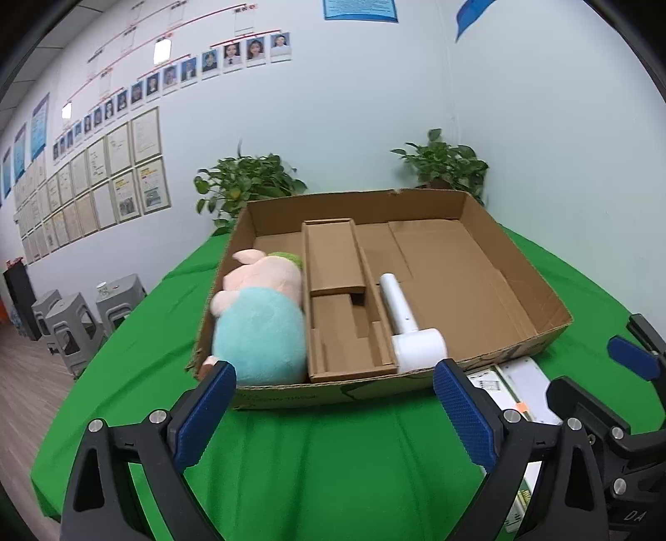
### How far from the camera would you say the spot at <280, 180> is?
I'd say 106 centimeters.

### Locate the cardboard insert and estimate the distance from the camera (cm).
<337, 266>, 35 centimeters

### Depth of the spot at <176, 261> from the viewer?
Somewhere near 139 centimeters.

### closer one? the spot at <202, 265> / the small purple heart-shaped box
I don't see the small purple heart-shaped box anywhere in the frame.

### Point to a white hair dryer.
<416, 345>

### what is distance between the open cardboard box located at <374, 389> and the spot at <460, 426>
Looks like 16 centimeters.

